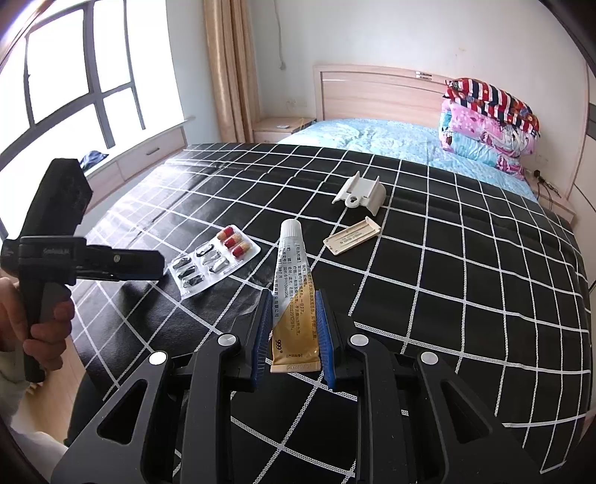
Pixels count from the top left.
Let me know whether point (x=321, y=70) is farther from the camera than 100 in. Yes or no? no
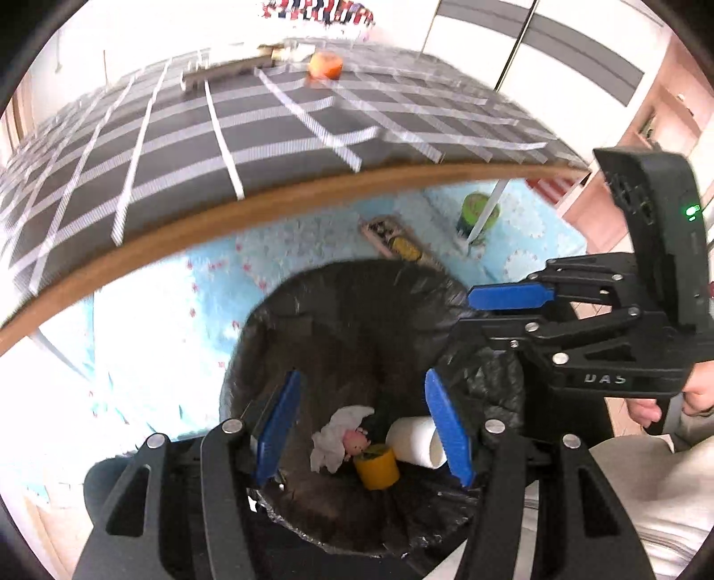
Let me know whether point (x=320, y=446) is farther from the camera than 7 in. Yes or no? yes
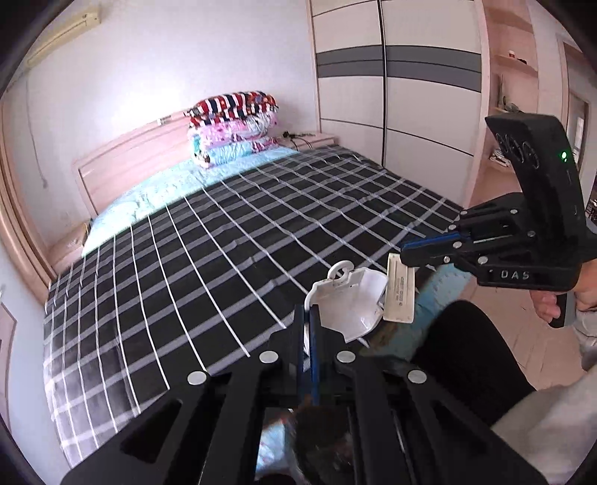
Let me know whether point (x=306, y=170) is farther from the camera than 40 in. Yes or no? no
